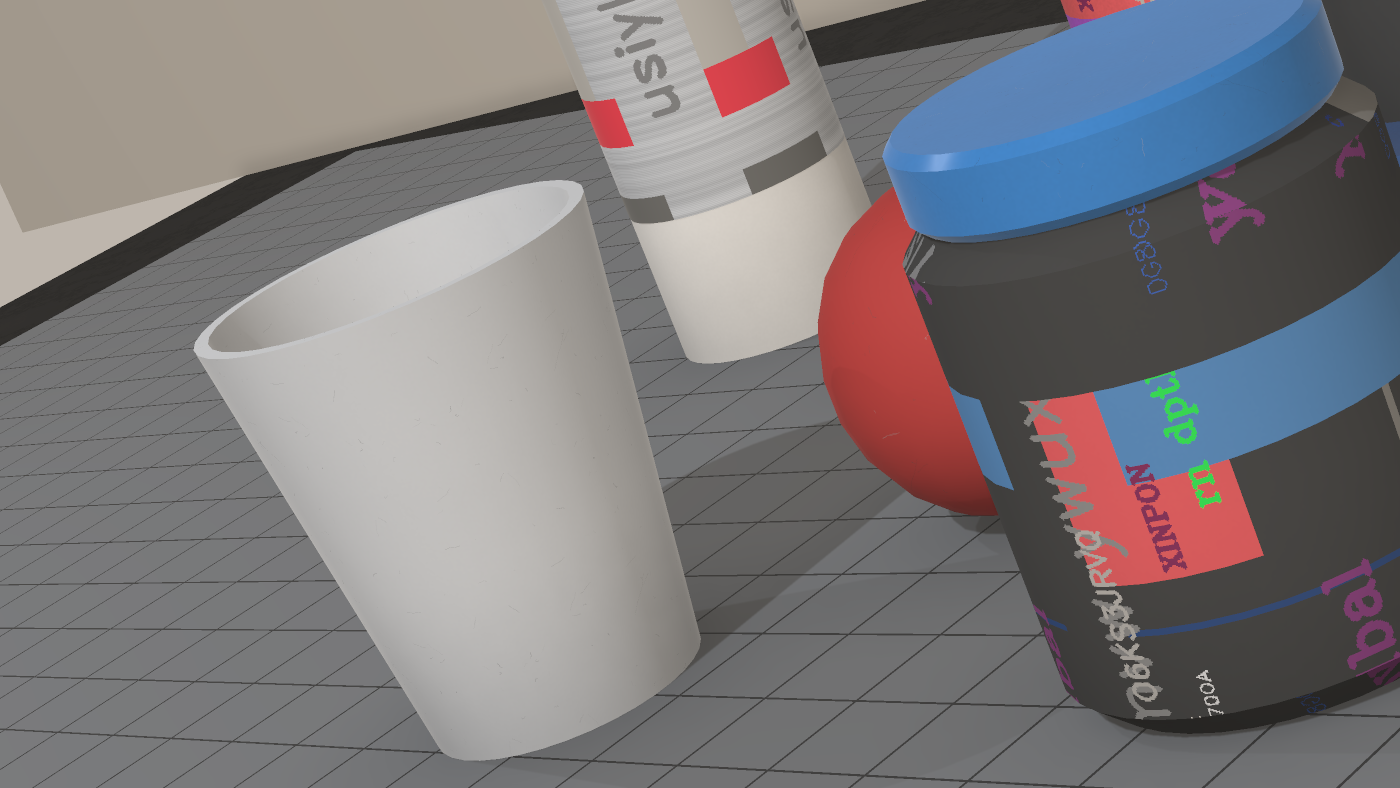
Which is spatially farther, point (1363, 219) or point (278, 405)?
point (278, 405)

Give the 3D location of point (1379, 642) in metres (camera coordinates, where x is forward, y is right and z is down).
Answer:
(0.511, 0.105, 0.038)

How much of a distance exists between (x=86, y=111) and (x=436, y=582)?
5521 mm

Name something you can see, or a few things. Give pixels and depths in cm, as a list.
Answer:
- cup (472,464): 61.2 cm

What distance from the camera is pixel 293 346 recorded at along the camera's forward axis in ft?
1.980

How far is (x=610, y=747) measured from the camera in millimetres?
622

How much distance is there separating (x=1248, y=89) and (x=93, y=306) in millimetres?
852

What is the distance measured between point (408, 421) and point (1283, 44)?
0.617 ft

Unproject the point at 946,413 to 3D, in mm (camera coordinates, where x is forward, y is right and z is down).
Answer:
(620, 46, 4)

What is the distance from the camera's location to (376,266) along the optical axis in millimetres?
675

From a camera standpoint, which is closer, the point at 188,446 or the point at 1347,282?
the point at 1347,282

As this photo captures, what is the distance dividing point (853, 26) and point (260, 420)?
4398mm

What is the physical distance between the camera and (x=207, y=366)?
626mm

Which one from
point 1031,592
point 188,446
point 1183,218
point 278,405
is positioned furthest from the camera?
point 188,446

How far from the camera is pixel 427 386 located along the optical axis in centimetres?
60.5

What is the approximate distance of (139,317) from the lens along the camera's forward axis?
122.5cm

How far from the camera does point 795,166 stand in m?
0.834

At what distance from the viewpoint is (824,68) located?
1172 millimetres
